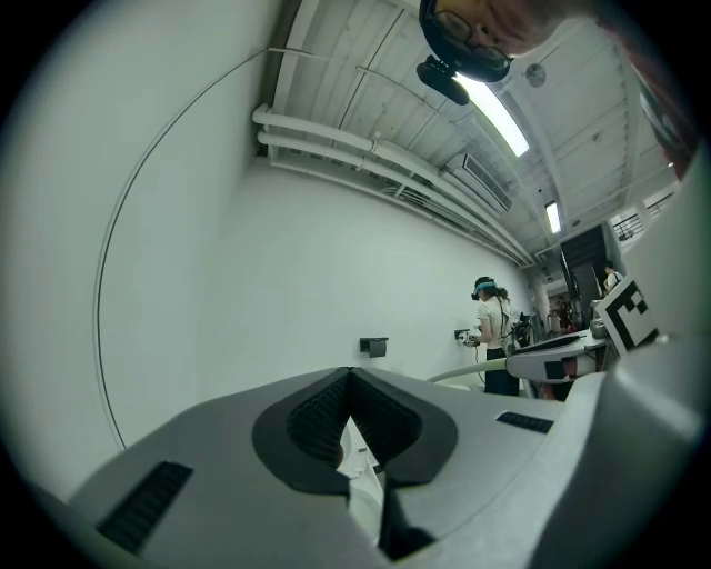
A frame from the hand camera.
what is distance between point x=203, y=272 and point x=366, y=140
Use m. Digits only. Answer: 1.484
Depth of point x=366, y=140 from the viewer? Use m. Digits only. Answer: 1.083
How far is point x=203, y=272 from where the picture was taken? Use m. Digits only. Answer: 0.796
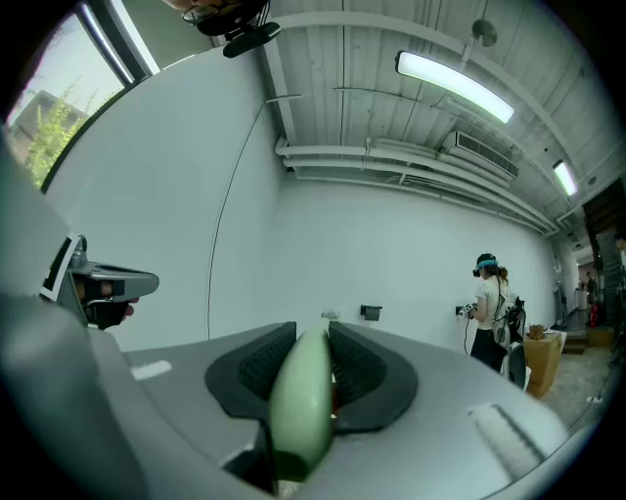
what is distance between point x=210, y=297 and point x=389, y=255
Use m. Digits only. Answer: 1.582
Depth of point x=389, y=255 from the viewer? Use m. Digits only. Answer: 1.421
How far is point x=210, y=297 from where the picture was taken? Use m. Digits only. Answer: 0.796
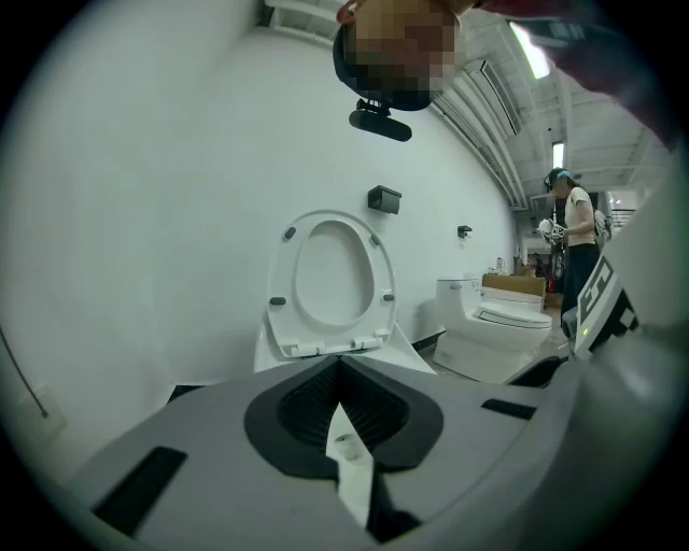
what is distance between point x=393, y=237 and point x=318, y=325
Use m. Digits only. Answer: 0.777
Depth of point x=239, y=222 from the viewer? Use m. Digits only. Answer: 0.602
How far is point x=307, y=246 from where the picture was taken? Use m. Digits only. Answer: 0.450
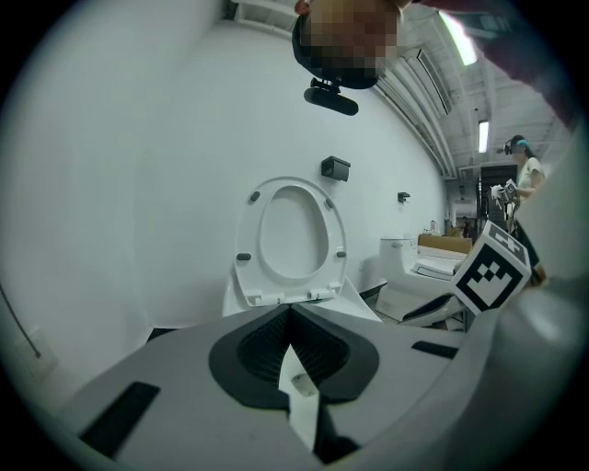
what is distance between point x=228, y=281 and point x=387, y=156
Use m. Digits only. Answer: 1.744
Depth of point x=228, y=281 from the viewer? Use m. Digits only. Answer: 0.347
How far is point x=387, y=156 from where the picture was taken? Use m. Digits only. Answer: 1.191
